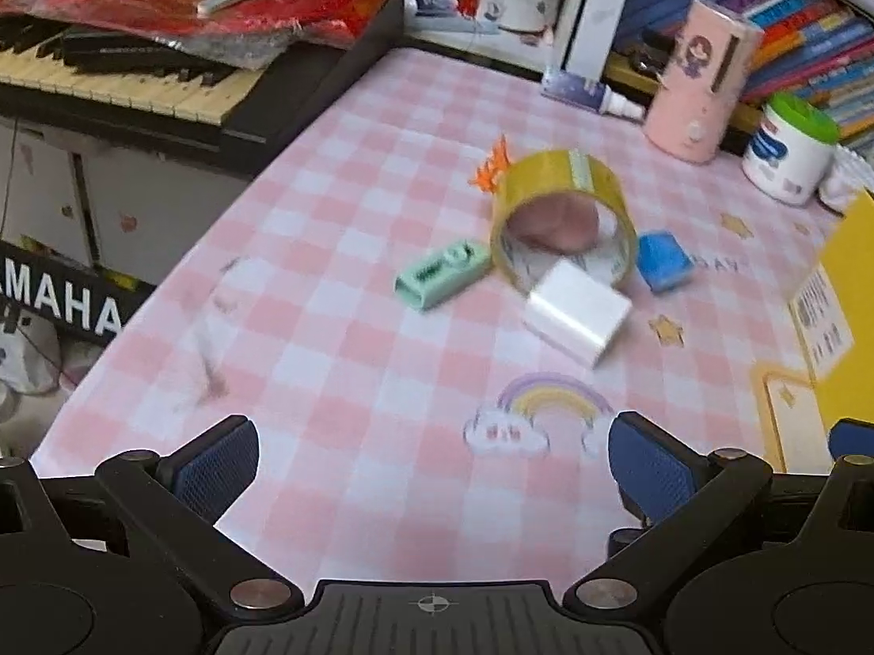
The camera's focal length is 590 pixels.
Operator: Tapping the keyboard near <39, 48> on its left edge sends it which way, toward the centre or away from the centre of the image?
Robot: toward the centre
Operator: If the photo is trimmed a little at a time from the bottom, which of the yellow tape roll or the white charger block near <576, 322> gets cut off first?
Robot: the white charger block
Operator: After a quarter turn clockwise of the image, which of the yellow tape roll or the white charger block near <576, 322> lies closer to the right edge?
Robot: the yellow tape roll
